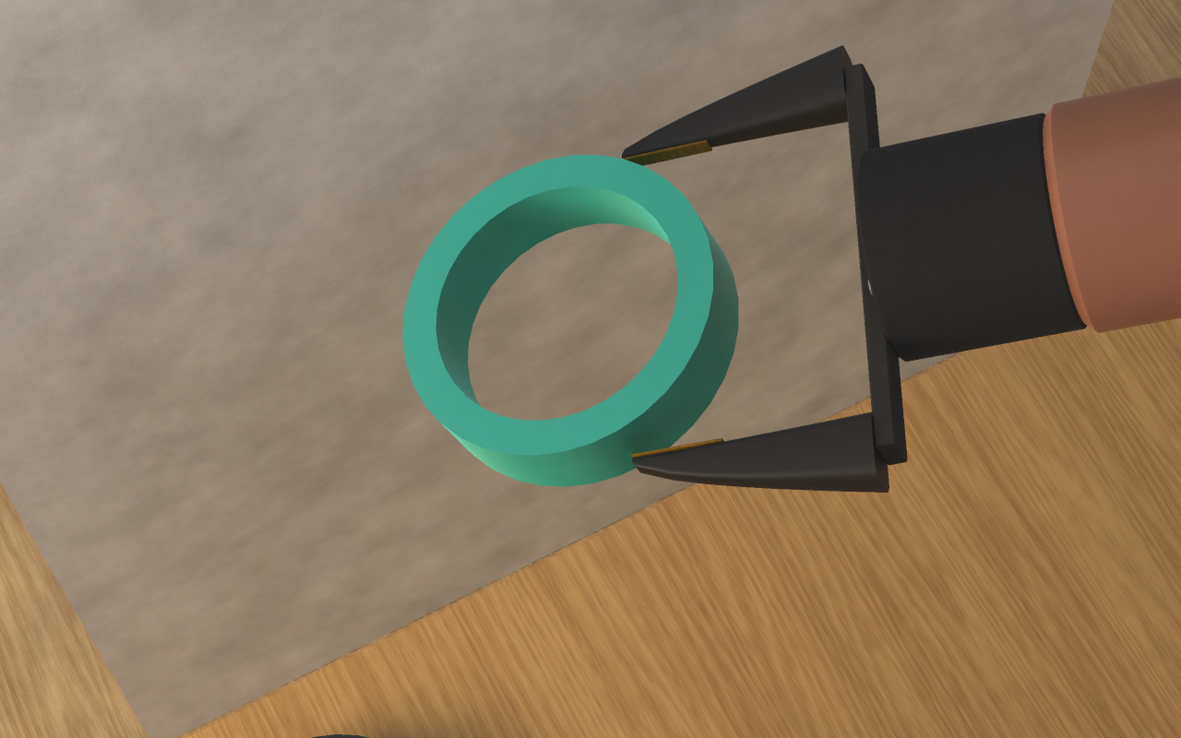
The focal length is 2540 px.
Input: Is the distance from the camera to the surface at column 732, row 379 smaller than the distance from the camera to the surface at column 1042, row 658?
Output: no
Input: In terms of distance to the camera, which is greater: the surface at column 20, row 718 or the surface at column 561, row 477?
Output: the surface at column 20, row 718
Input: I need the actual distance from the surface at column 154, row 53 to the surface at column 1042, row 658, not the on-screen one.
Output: 17.2 in
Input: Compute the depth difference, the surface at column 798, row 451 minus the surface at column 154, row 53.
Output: -12.8 in
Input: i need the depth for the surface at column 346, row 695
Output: 41.0 in
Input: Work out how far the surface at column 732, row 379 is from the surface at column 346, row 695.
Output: 25.8 in
